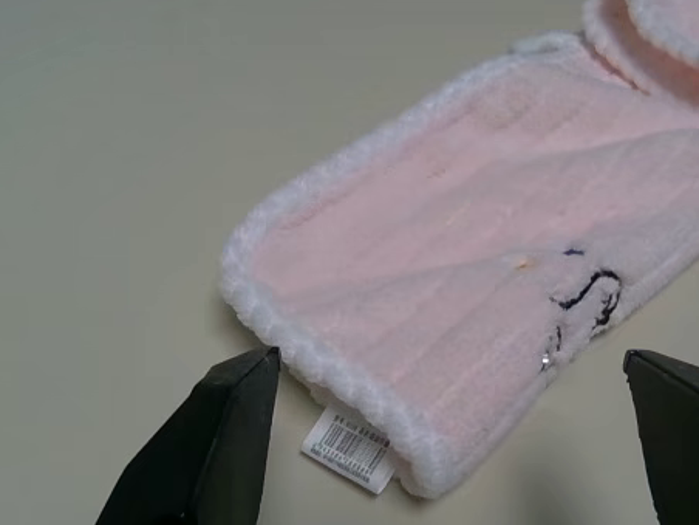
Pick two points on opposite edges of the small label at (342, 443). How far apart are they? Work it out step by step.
Real size ≈ 2.4 cm
Edges: (313, 426), (391, 473)
Size in the image = √((391 - 313)² + (473 - 426)²) = 91 px
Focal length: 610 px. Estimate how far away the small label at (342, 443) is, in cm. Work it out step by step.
Depth = focal length · real size / size in the image = 610 · 2.4 / 91 = 16.1 cm
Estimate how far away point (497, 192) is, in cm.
20.7
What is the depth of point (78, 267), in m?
0.195
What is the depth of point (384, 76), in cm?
28.7
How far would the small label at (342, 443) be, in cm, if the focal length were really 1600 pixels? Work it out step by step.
Depth = focal length · real size / size in the image = 1600 · 2.4 / 91 = 42.2 cm
